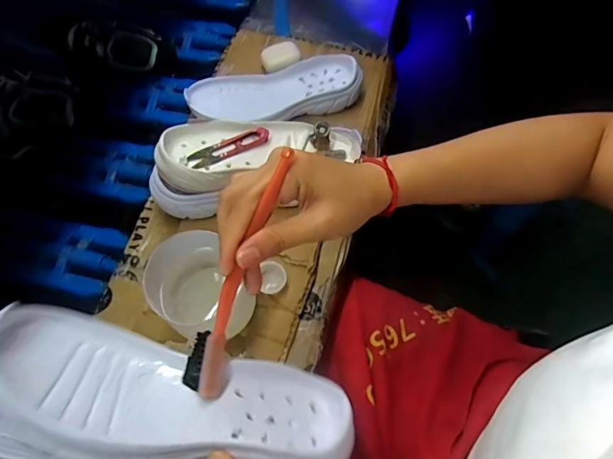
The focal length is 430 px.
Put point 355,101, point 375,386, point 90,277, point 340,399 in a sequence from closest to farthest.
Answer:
point 340,399 < point 375,386 < point 90,277 < point 355,101

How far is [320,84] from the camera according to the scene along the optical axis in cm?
60.8

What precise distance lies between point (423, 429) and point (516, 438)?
0.18 meters

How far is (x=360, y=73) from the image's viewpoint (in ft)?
1.99

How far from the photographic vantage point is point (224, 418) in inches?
11.00

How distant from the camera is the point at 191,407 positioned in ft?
0.91

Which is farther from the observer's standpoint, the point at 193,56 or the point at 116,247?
the point at 193,56

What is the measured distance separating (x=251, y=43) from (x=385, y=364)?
1.676ft

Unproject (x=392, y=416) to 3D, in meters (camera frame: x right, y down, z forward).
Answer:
(0.088, 0.190, 0.436)

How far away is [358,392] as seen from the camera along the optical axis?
1.490ft

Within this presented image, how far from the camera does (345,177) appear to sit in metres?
0.29

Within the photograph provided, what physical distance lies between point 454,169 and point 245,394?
224mm

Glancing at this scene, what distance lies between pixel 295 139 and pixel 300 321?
0.22 m

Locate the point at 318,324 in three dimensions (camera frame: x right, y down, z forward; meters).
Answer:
(0.013, 0.103, 0.466)

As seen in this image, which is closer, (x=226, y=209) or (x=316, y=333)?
(x=226, y=209)

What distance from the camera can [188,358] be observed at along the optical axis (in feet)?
0.96

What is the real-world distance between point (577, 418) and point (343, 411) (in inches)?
5.41

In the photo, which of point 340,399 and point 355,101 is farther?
point 355,101

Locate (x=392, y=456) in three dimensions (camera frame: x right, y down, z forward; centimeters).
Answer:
(8.3, 21.9, 41.5)

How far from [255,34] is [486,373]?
576mm

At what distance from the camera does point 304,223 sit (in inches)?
10.87

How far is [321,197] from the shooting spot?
27.7 cm

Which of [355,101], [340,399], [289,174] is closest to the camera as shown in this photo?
[289,174]
